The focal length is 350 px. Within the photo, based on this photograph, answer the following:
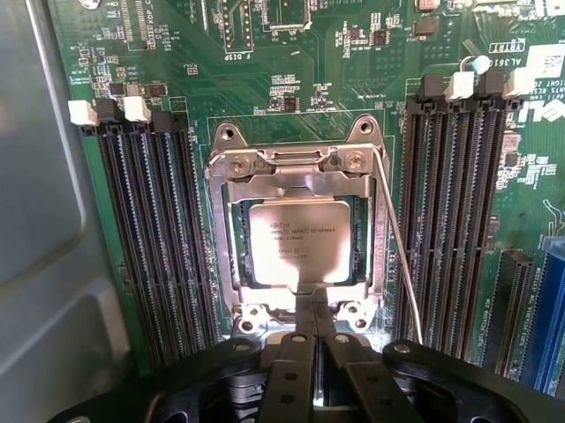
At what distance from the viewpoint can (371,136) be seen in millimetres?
139

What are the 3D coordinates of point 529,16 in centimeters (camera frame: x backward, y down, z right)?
(-12.3, -7.2, 8.9)

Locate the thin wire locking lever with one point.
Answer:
(402,256)

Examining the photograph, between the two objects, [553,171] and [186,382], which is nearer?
[186,382]

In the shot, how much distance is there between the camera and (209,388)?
0.091m

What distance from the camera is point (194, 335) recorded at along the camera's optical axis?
175mm

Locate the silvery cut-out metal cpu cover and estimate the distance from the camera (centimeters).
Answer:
(220,219), 15.1 centimeters

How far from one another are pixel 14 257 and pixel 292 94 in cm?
11.3

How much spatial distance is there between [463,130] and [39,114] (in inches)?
6.26

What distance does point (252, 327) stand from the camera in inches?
6.77

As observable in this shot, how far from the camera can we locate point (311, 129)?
5.51 inches

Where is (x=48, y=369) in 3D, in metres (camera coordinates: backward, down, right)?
(-0.129, 0.058, -0.088)

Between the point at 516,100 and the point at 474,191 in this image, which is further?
the point at 474,191

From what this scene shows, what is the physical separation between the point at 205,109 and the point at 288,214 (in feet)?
0.177

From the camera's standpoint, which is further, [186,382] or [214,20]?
[214,20]

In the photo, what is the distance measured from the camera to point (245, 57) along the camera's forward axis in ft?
0.432

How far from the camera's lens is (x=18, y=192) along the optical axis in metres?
0.115

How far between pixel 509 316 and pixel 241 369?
0.441 ft

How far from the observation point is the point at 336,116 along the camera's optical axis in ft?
0.452
